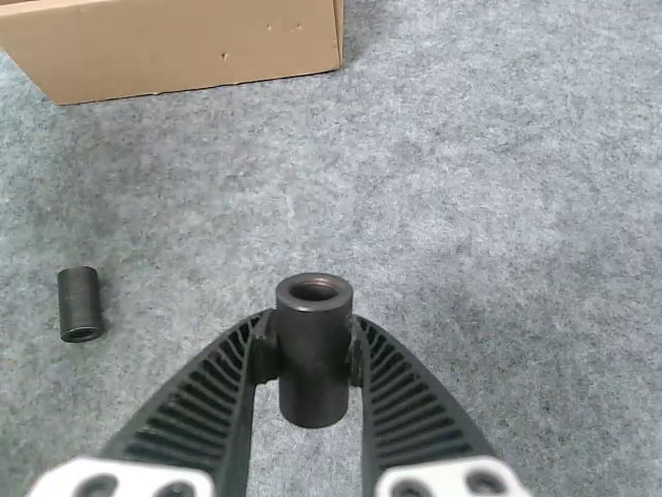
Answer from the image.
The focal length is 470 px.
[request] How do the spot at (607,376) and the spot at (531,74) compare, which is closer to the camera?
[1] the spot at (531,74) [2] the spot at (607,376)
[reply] 2
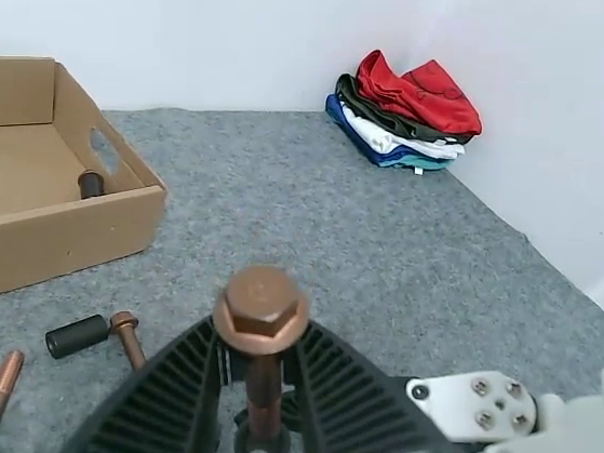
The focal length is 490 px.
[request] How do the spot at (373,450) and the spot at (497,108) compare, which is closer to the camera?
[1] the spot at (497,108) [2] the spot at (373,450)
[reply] 2
